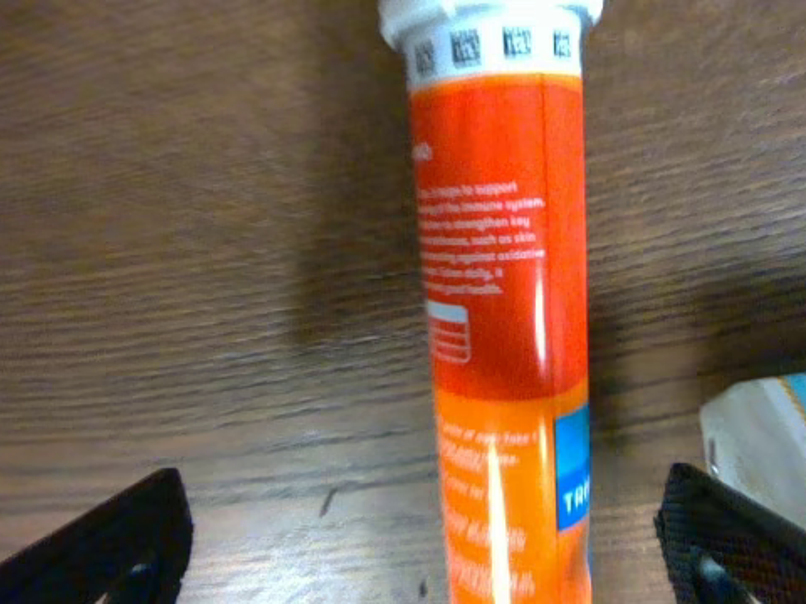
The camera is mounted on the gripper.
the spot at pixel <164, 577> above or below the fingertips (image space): Below
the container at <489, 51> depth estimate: 3 inches
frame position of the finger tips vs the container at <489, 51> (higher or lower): Lower
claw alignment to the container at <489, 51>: Right 0 inches, up 3 inches
